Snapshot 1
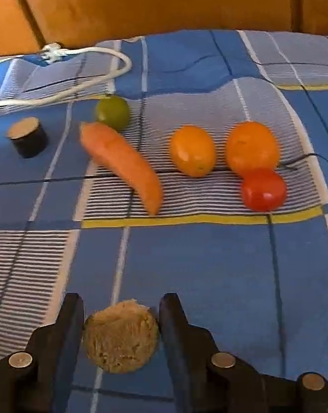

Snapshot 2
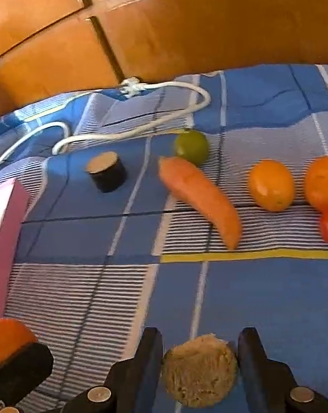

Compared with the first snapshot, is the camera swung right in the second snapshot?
no

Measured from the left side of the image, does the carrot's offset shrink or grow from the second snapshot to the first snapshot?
shrink

